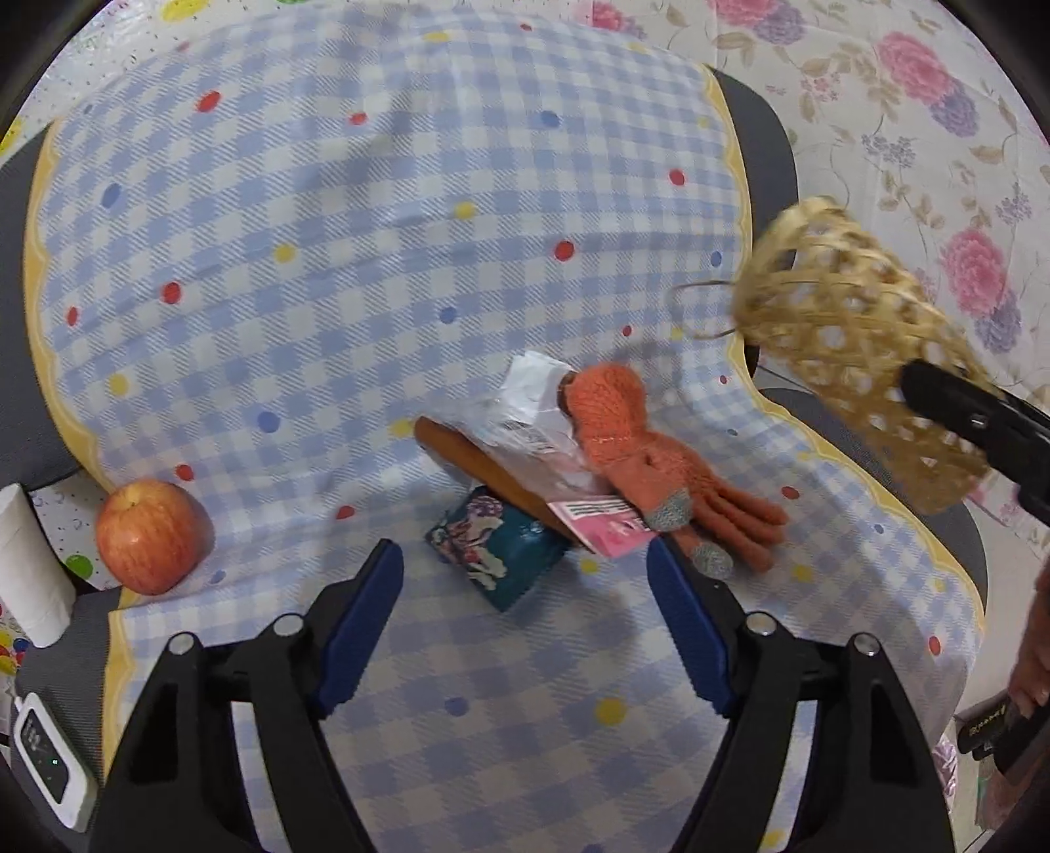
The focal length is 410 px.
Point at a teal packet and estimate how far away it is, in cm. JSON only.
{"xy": [499, 545], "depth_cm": 19.2}
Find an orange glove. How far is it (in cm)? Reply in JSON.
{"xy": [630, 446], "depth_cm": 25.5}
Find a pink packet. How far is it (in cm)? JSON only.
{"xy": [604, 525], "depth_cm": 16.5}
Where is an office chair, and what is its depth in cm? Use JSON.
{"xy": [775, 150], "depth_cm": 28.5}
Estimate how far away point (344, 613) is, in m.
0.075
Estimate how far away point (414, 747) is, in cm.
12.2
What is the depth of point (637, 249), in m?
0.276
